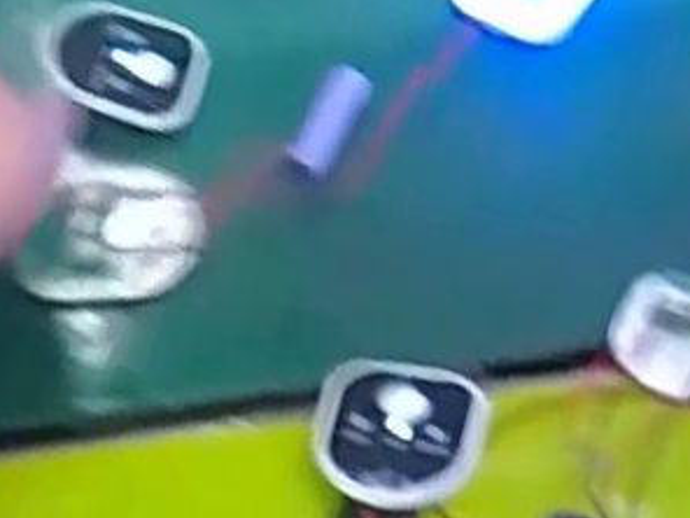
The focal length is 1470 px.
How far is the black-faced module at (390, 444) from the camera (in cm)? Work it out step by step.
Edge pixels: (312, 432), (487, 432)
Real span ≈ 5.3 cm
Span in the image = 487 - 312 = 175 px
Depth = focal length · real span / span in the image = 1470 · 5.3 / 175 = 44.5 cm
